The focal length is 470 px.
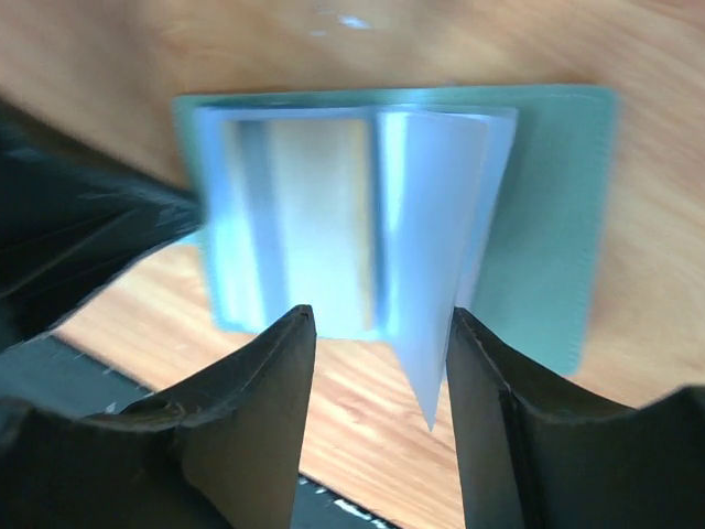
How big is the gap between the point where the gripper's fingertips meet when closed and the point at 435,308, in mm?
43

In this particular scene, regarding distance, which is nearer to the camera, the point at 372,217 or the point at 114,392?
the point at 372,217

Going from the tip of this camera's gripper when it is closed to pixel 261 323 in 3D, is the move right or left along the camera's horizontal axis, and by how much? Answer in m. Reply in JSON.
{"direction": "left", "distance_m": 0.047}

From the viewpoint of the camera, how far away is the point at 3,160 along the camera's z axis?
121 millimetres

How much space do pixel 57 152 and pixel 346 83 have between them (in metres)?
0.093

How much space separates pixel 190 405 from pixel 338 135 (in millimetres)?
114

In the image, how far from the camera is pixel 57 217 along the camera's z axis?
14.6 centimetres

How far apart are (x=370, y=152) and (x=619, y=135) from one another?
0.276ft

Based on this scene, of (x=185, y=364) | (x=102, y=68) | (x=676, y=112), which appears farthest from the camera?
(x=185, y=364)

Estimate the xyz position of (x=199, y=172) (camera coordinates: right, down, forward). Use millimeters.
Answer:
(-61, -37, 192)

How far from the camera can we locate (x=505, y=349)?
0.103m

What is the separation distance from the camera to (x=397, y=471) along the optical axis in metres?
0.244

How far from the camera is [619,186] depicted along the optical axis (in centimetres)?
15.9

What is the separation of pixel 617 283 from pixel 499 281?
0.044 metres

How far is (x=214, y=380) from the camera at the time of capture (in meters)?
0.089

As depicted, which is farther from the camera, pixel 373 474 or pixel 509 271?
pixel 373 474

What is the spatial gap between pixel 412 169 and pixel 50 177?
4.41 inches

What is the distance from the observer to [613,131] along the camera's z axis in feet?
0.499

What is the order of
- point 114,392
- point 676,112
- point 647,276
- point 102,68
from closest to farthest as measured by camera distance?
point 676,112 < point 647,276 < point 102,68 < point 114,392

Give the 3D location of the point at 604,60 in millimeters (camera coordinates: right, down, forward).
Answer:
(80, -65, 145)

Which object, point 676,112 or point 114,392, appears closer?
point 676,112

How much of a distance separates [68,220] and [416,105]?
0.118m

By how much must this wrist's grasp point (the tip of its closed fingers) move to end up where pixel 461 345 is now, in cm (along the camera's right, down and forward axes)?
(1.9, 0.3, -3.5)

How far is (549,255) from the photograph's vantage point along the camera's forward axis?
0.174 m

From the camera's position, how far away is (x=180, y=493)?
59 millimetres

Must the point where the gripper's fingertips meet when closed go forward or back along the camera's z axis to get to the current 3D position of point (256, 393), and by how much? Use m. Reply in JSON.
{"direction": "back", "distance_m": 0.065}

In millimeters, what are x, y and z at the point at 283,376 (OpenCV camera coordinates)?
(-15, 25, 107)
